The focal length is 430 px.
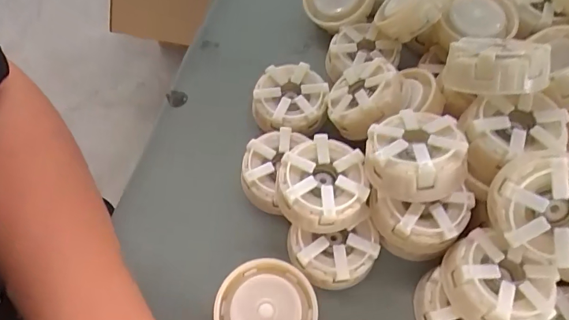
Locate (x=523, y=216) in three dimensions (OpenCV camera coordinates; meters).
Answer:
(0.134, 0.032, 0.239)

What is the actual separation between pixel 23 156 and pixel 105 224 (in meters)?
0.068

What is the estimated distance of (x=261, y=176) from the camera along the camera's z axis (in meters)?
0.312

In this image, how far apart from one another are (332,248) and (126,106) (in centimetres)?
97.2

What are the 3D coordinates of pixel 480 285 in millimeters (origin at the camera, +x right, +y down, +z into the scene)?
(115, 73, 250)

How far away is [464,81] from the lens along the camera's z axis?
26.8 centimetres

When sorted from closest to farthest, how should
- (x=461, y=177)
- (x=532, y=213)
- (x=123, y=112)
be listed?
(x=532, y=213) < (x=461, y=177) < (x=123, y=112)

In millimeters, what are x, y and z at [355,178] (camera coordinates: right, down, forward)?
(48, 12, 288)

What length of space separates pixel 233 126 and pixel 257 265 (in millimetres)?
250

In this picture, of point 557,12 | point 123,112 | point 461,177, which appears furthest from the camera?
point 123,112

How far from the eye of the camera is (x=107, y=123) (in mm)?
1163

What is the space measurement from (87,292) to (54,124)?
0.420 feet

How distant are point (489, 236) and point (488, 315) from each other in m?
0.048

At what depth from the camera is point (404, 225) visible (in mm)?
268

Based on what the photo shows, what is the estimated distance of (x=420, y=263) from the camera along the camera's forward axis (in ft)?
1.005

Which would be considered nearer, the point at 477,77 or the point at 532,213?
the point at 532,213

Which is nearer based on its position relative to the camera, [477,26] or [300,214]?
[300,214]

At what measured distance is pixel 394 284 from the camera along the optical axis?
0.299 m

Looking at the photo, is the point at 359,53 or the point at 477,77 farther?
the point at 359,53

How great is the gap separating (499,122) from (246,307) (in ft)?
0.646

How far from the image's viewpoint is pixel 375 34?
0.364 meters

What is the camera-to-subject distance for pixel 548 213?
24.2cm

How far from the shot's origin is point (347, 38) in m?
0.362
